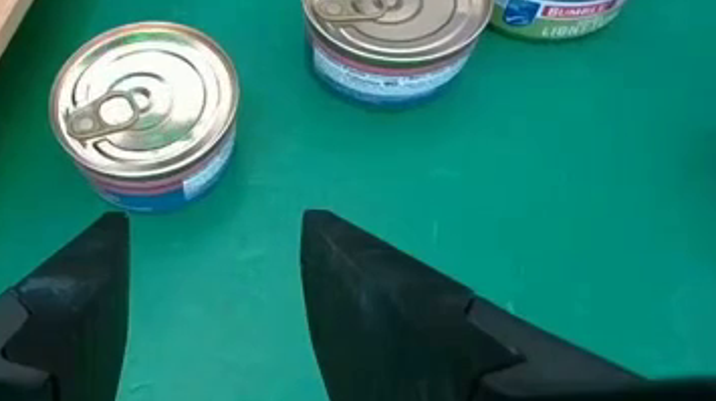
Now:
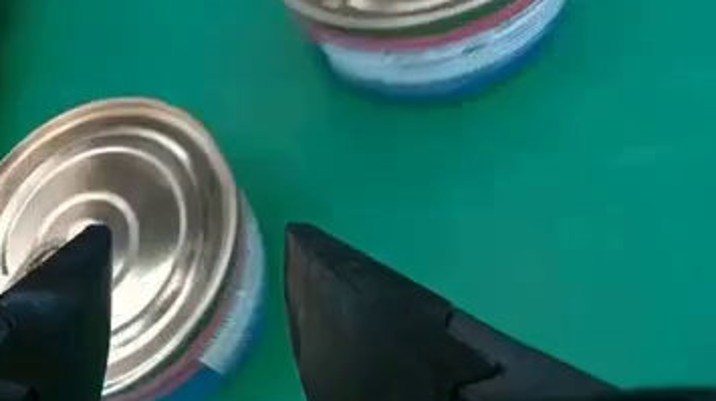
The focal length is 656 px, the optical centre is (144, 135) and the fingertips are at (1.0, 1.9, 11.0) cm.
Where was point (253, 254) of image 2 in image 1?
[230, 142]
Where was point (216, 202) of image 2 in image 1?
[224, 109]
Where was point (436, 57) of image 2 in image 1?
[369, 79]
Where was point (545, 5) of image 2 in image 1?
[439, 76]
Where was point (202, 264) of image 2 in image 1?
[203, 135]
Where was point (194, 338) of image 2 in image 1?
[185, 169]
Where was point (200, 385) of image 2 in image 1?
[172, 200]
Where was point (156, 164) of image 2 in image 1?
[196, 72]
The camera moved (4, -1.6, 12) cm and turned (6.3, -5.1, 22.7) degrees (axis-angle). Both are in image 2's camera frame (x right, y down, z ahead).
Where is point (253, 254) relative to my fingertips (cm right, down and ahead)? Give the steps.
Same point in image 1: (230, 142)
Lens distortion: small
Corrected for the turn = (230, 142) rotated by (-6.3, 5.1, -22.7) degrees = (299, 167)
Shift in y = 167 - 254 = -87 px
Pixels from centre = 167 - 135 = 32 px
Depth = (focal length × move down - pixels from centre × move ahead) / shift = (656 × (-1.6) - 32 × 12) / (-87) = (-1049.6 - 384) / (-87) = -1433.6 / (-87) = 16.5 cm
Right of the camera = (x - centre x) × depth / focal length = (253 - 144) × 16.5 / 656 = 2.7 cm
Down from the camera = (y - centre y) × depth / focal length = (254 - 135) × 16.5 / 656 = 3.0 cm
Offset = (right, down, depth) - fingertips = (2.7, 3.0, 16.5) - (1.0, 1.9, 11.0) = (1.7, 1.1, 5.5) cm
Between the fingers? no
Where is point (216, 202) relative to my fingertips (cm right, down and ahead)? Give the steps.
Same point in image 1: (224, 109)
Lens distortion: small
Corrected for the turn = (224, 109) rotated by (-6.3, 5.1, -22.7) degrees = (280, 139)
Shift in x = 280 - 216 = 64 px
Pixels from centre = 280 - 144 = 136 px
Depth = (focal length × move right - pixels from centre × move ahead) / shift = (656 × 4 - 136 × 12) / 64 = (2624 - 1632) / 64 = 992 / 64 = 15.5 cm
Right of the camera = (x - centre x) × depth / focal length = (216 - 144) × 15.5 / 656 = 1.7 cm
Down from the camera = (y - centre y) × depth / focal length = (202 - 135) × 15.5 / 656 = 1.6 cm
Offset = (right, down, depth) - fingertips = (1.7, 1.6, 15.5) - (1.0, 1.9, 11.0) = (0.7, -0.3, 4.5) cm
Between the fingers? no
